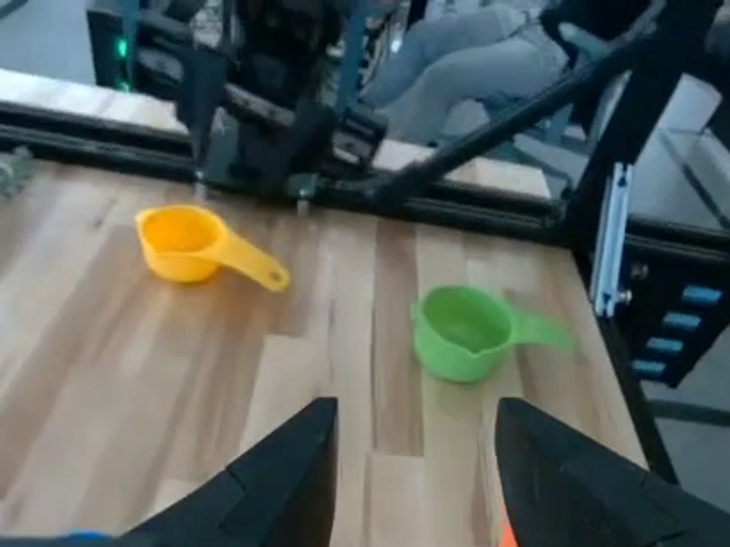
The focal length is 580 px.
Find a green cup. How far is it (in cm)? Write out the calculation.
Pixel: (469, 326)
Endpoints: (491, 294), (491, 373)
Size in the image = 373 − 294 = 79 px
True size ≈ 6.9 cm
Distance = focal length × true size ÷ size in the image = 580 × 6.9 ÷ 79 = 50.7 cm
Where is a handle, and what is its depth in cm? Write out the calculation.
Pixel: (232, 252)
Endpoints: (218, 244), (290, 280)
Size in the image = √((290 − 218)² + (280 − 244)²) = 80 px
True size ≈ 6.7 cm
Distance = focal length × true size ÷ size in the image = 580 × 6.7 ÷ 80 = 48.6 cm
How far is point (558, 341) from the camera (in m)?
0.526
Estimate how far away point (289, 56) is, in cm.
39.6
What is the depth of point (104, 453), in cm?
38.1
